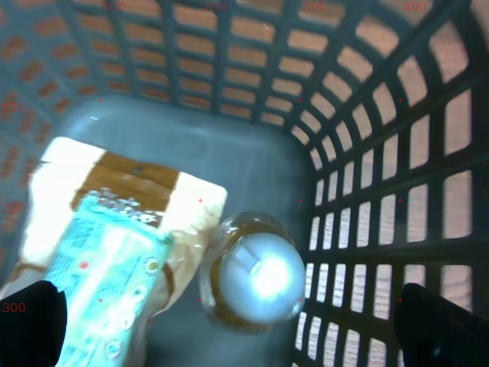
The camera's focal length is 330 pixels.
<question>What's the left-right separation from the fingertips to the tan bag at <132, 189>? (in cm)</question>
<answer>Left 7.0 centimetres.</answer>
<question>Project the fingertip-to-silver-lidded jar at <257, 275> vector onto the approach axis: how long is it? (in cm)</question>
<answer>Approximately 2.0 centimetres.</answer>
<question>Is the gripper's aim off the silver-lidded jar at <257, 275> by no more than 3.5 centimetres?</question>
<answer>Yes.</answer>
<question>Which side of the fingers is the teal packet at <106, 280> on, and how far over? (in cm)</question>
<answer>Left 7.7 centimetres.</answer>
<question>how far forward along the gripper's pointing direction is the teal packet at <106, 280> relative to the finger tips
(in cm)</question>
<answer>Approximately 10.2 centimetres.</answer>
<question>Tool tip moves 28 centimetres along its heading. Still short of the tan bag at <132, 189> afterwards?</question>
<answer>No.</answer>
